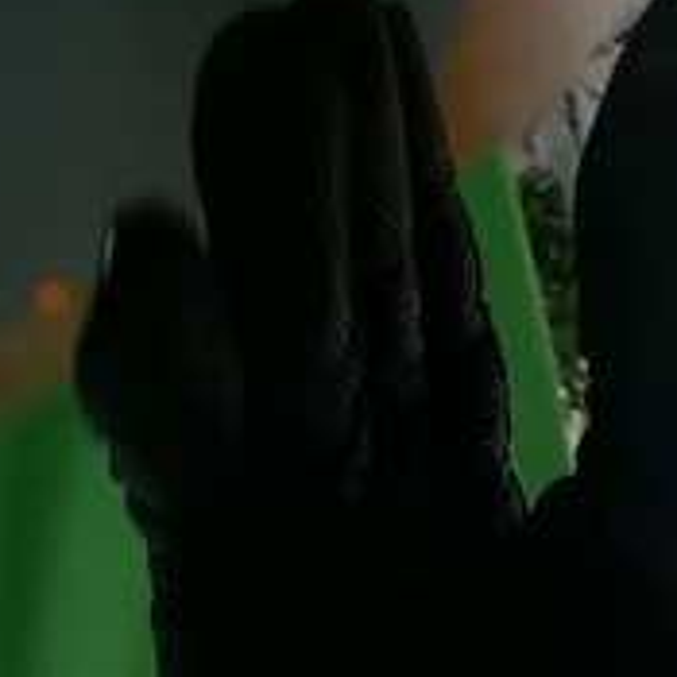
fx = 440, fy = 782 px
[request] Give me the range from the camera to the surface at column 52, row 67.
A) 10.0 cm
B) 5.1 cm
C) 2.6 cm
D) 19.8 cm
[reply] D
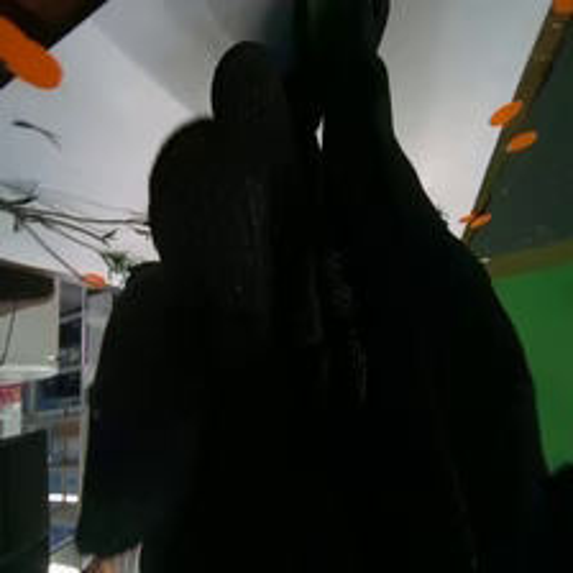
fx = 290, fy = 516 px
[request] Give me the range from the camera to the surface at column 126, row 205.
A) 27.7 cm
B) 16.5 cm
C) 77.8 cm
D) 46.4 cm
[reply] B
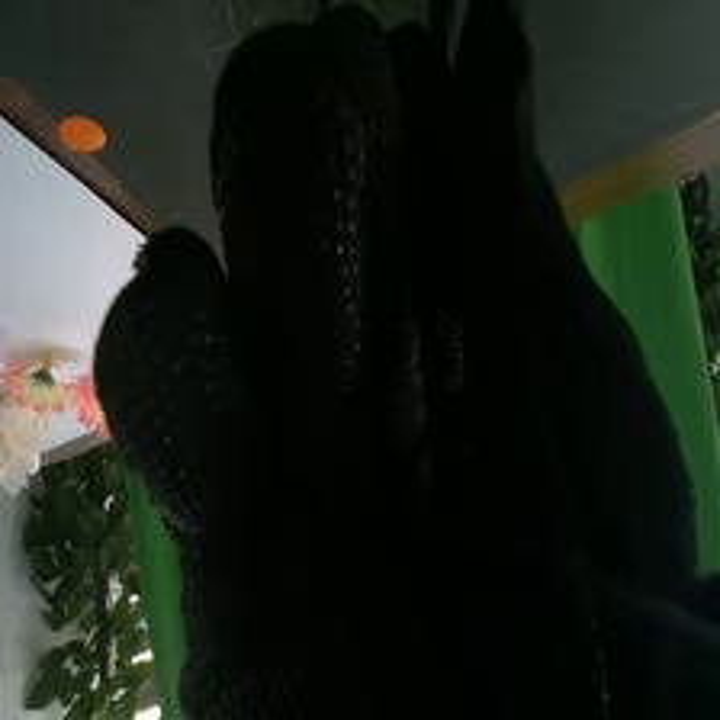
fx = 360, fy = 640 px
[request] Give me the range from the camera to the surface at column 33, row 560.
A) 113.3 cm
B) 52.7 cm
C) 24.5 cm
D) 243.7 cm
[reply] D
